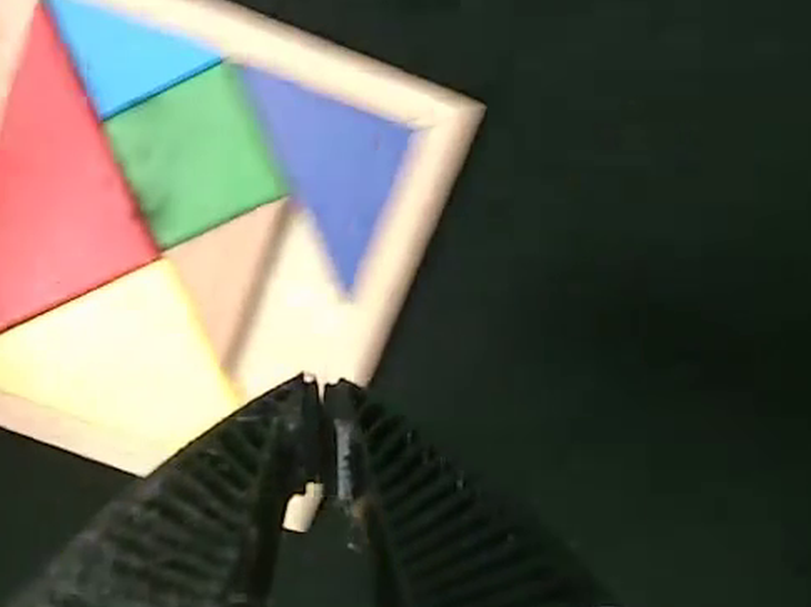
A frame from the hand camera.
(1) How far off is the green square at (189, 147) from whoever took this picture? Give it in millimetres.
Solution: Depth: 195 millimetres.
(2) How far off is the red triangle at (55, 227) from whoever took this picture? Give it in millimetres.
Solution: Depth: 200 millimetres.
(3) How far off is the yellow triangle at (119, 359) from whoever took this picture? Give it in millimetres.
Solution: Depth: 206 millimetres.
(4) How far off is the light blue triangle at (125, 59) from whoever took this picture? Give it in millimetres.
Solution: Depth: 192 millimetres.
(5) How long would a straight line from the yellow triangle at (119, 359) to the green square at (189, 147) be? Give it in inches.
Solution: Around 2.4 inches, point to point.
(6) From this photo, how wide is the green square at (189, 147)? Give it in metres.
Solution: Around 0.037 metres, I'd say.
